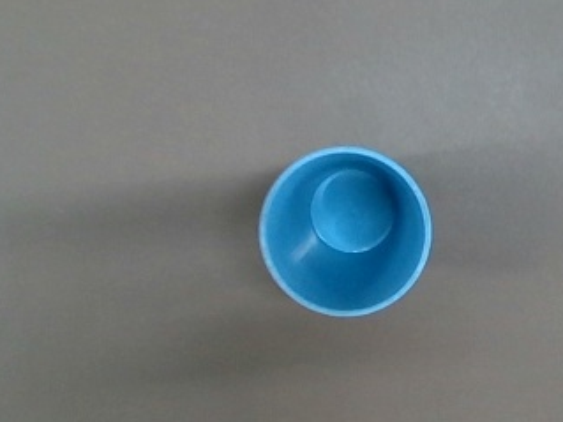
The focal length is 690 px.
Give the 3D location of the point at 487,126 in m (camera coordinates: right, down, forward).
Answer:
(0.131, -0.054, 0.421)

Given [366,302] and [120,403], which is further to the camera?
[120,403]

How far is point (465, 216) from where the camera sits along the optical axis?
42.9 cm

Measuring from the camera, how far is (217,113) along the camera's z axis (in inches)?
17.51

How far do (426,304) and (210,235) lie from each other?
0.482ft

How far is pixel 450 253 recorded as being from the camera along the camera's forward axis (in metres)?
0.432

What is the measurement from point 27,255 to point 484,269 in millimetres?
298

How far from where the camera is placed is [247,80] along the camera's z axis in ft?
1.443

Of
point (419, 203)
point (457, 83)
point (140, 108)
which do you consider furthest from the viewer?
point (140, 108)

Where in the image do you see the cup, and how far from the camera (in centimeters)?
(345, 232), 43.9 centimeters

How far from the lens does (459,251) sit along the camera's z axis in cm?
43.1

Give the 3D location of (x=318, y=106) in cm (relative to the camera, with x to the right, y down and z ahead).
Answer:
(2.4, -6.6, 43.5)

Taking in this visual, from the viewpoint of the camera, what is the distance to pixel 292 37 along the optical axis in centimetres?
43.3

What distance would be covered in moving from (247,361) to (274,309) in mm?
39

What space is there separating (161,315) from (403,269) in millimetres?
186

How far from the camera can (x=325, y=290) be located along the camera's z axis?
0.366m

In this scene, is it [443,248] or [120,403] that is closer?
[443,248]

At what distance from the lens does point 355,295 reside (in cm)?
35.7
